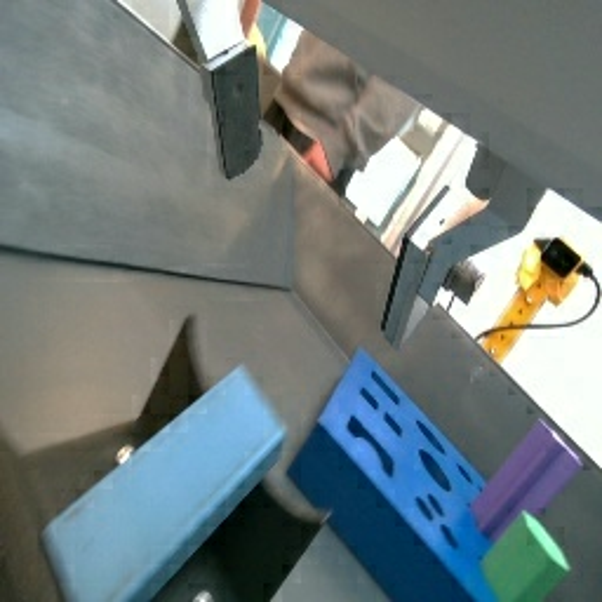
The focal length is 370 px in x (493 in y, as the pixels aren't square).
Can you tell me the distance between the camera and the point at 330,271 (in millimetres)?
648

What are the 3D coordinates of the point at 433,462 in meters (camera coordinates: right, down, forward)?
(0.158, 0.137, 0.412)

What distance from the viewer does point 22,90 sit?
0.289 metres

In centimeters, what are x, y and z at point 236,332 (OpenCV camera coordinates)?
(-6.7, 2.8, 42.7)

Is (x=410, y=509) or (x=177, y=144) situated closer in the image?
(x=410, y=509)

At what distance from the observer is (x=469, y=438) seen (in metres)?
0.538

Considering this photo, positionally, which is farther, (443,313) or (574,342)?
(574,342)

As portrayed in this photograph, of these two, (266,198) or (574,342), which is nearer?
(266,198)

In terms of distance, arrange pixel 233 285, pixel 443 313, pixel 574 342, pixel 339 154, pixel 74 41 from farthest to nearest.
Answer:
1. pixel 574 342
2. pixel 339 154
3. pixel 443 313
4. pixel 233 285
5. pixel 74 41

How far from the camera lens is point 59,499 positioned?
0.180 metres

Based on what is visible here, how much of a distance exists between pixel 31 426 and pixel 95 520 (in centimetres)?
8.2

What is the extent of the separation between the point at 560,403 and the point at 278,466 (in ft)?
7.804

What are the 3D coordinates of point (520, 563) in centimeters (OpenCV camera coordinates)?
(18.2, 15.8, 29.1)

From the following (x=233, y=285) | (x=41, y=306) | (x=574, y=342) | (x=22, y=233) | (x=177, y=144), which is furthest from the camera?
(x=574, y=342)

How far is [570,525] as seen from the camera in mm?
481

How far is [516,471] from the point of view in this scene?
362 mm

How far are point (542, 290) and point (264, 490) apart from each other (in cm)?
54.6

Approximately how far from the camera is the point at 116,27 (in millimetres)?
371

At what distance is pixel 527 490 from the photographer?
0.350m

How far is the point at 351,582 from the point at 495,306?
2199 millimetres

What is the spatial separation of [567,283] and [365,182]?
2.375 meters

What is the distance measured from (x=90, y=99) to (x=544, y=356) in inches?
98.26

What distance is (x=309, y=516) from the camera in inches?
7.31
